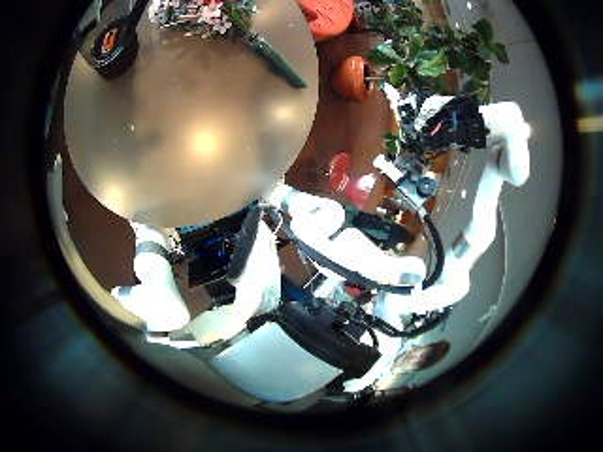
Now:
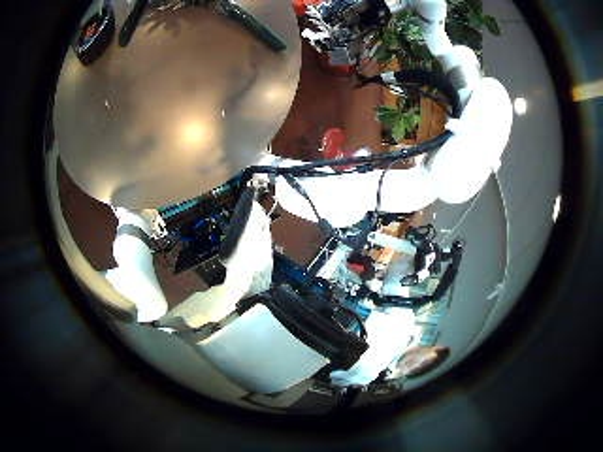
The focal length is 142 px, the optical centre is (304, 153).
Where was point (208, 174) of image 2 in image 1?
[226, 201]
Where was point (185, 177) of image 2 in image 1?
[206, 203]
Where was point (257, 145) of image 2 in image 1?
[272, 177]
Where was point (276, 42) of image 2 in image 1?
[297, 80]
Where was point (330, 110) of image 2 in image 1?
[339, 134]
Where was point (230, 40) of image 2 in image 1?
[255, 77]
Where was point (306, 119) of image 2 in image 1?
[315, 142]
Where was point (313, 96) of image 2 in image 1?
[324, 121]
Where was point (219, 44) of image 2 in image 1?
[245, 81]
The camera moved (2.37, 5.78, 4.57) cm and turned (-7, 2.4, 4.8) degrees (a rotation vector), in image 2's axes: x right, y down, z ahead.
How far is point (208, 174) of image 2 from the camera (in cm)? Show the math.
Match in image 1: (226, 201)
Lens distortion: too large to triangulate
Depth ≈ 32.8 cm
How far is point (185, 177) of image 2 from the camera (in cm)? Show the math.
Match in image 1: (206, 203)
Lens distortion: too large to triangulate
Depth ≈ 28.1 cm
